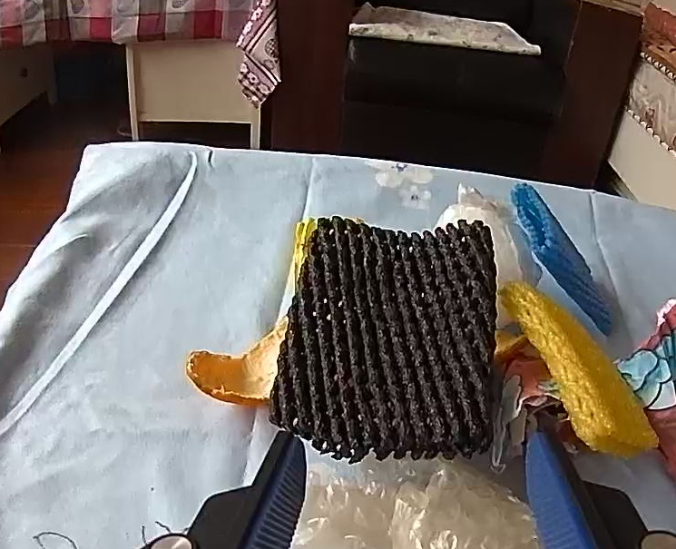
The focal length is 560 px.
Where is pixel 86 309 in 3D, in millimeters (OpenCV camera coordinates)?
(-141, 18, 290)

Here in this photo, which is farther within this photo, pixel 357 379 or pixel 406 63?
pixel 406 63

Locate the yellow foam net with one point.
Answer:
(582,377)

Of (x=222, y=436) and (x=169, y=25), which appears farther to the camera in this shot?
(x=169, y=25)

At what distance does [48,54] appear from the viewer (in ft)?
5.733

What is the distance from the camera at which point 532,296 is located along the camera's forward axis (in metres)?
0.214

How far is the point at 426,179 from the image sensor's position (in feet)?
1.322

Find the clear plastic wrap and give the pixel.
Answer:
[433, 532]

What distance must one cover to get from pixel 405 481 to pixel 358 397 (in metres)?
0.034

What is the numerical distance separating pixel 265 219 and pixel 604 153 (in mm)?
1336

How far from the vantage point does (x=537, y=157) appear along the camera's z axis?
4.685ft

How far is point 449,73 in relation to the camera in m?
1.293

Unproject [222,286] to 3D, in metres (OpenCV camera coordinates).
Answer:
(-0.066, 0.006, 0.315)

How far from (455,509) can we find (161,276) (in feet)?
0.722

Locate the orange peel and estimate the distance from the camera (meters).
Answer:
(233,368), 0.251 meters

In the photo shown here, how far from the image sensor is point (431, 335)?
20.1 centimetres

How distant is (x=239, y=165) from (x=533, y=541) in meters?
0.328

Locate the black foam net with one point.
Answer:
(392,337)

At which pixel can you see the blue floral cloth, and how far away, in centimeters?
[61,377], 25.2 centimeters

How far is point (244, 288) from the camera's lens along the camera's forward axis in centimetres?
31.4

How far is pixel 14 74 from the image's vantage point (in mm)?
1561

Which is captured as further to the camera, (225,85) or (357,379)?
(225,85)
